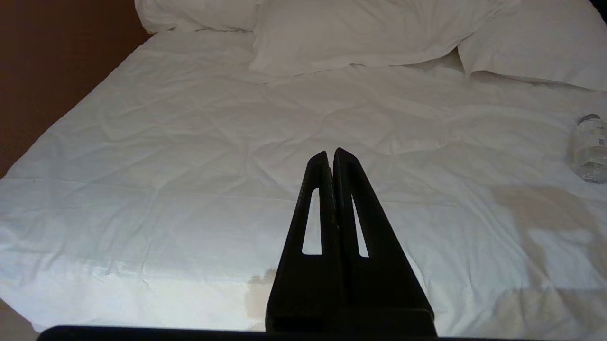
**Camera-wise, the surface at (523, 115) or the surface at (567, 240), which is closer? Answer in JSON.**
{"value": "surface at (567, 240)"}

**Quick one: depth of the bed at (165, 141)? (Unit: mm) Answer in JSON.**
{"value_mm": 684}

**What is the true 3D distance from the surface at (31, 83) to the bed at (165, 141)? (Unit: mm) Answer in JSON.**
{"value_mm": 1331}

**From the camera's point of view, is the surface at (183, 55) or the surface at (147, 22) farther away? Answer in JSON.**
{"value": "surface at (147, 22)"}

**Which has the lower depth value, the surface at (31, 83) or the surface at (214, 112)? Answer in JSON.**
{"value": "surface at (214, 112)"}

